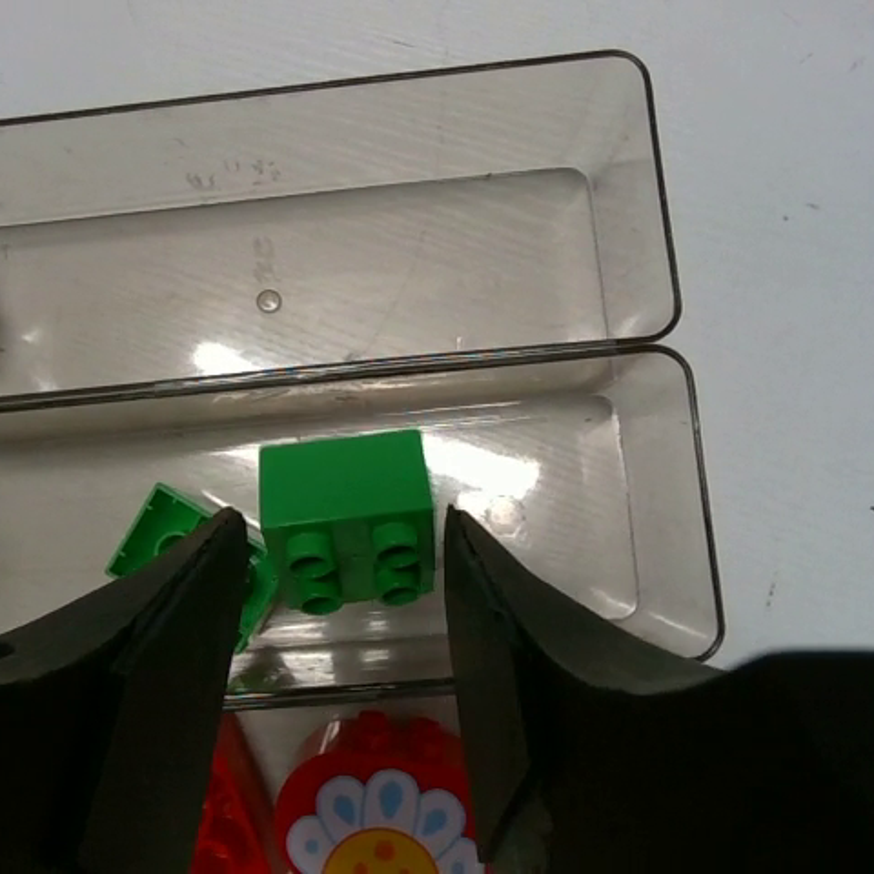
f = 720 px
**Before I do anything, I need to know how wide the dark green lego seen at [346, 505] is. (in millimeters) Leave out the unit.**
34

**Range to the dark green lego seen at [346, 505]? (in millimeters) Leave out the unit.**
147

